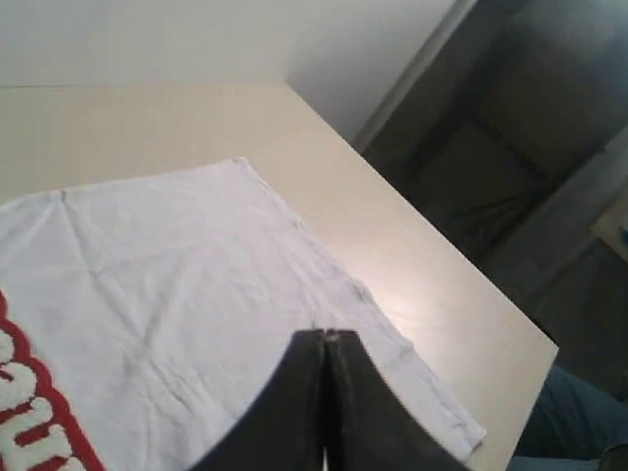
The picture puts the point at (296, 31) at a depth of 39.0in.
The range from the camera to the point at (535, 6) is 85.3in.
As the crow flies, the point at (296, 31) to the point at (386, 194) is 13.2in.
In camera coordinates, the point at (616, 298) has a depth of 70.2in.
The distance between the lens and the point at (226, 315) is 22.9in.
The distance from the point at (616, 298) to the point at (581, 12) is 43.1in.
